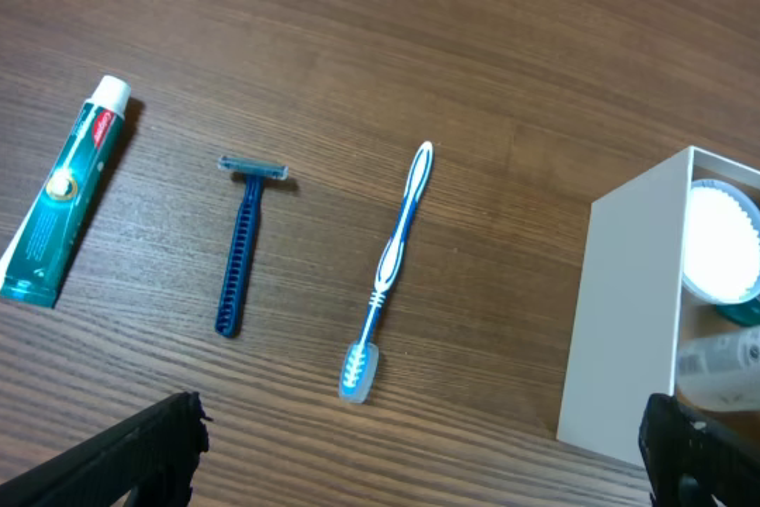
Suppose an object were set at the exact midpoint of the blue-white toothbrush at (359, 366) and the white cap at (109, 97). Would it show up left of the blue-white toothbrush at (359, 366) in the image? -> yes
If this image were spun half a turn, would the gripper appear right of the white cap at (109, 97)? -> no
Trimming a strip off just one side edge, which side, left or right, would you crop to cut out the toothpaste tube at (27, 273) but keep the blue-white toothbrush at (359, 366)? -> left
